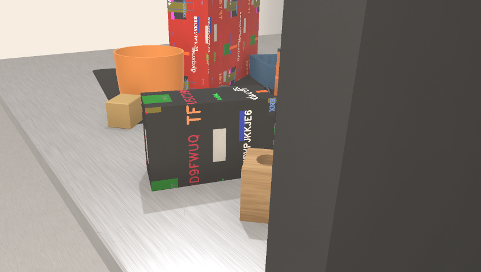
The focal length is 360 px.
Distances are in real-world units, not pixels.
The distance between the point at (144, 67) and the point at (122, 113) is 7.9 cm.
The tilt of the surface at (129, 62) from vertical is 1 deg.
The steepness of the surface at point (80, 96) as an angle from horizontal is 0 deg.
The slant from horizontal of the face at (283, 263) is 90 deg.
